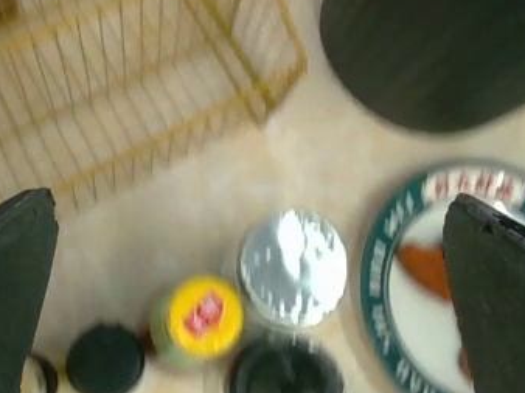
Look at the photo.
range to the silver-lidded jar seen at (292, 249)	34.0 centimeters
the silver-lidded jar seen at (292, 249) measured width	5.7 centimeters
